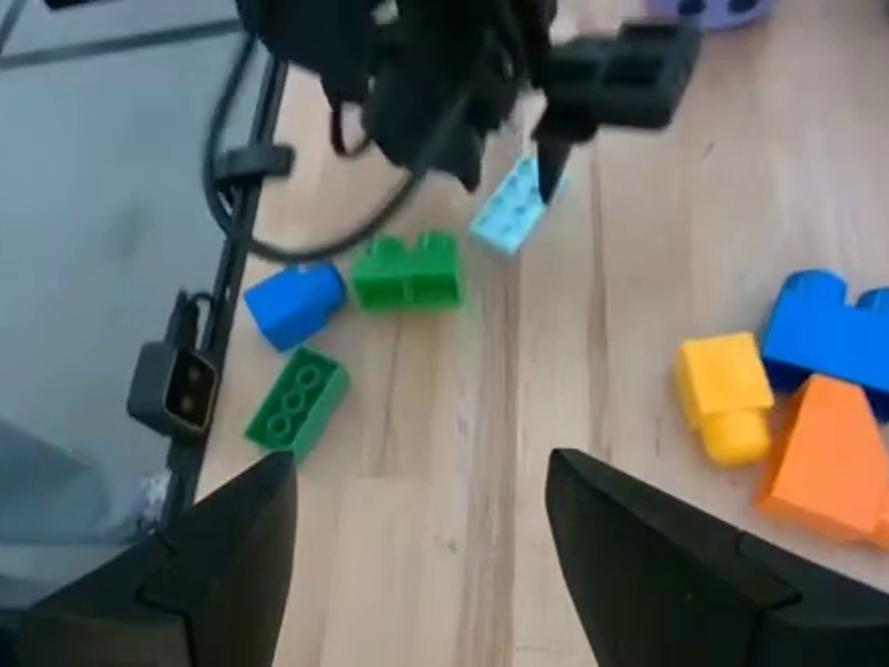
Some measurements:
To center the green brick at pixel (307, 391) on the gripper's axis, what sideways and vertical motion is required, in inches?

1.6 inches left, then 3.5 inches down.

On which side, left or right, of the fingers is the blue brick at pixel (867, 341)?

Right.

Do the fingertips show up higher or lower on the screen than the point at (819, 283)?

Lower.

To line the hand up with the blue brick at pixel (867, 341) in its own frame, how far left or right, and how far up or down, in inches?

8.6 inches right, then 1.4 inches down.

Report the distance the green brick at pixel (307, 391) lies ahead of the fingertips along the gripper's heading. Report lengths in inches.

About 9.7 inches.

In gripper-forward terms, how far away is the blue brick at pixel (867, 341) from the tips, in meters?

About 0.178 meters.

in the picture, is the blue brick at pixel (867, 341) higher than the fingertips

Yes.

